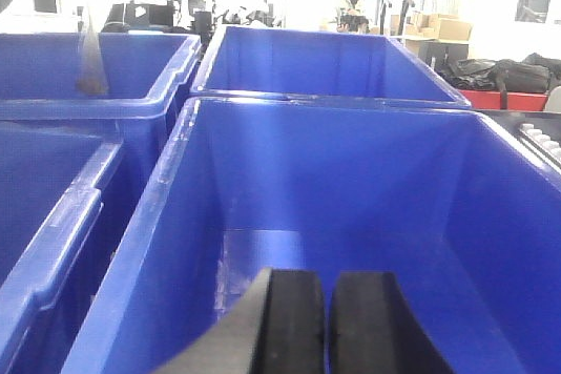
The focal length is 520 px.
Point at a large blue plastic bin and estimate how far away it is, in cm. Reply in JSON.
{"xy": [369, 70], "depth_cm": 104.6}
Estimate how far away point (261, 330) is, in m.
0.092
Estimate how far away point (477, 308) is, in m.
0.550
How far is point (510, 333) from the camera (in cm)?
50.5
